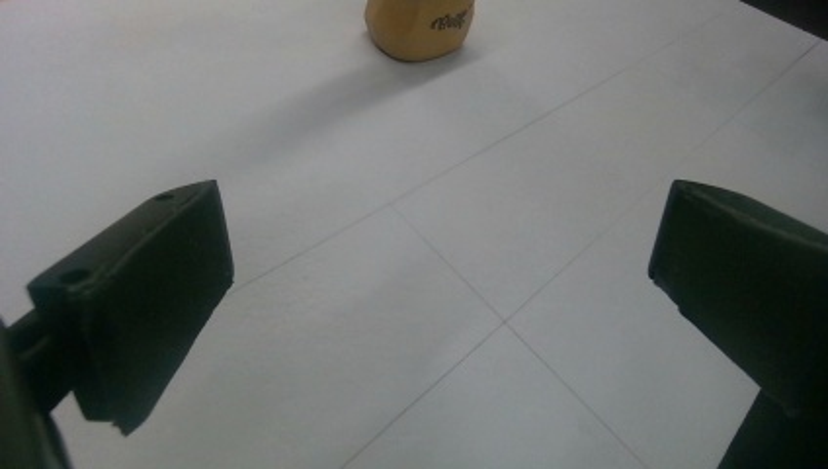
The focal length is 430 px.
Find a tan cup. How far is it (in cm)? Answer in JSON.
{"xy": [418, 28], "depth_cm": 30.5}
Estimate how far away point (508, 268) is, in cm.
23.5
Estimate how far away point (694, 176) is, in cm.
30.6
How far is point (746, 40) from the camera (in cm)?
45.0
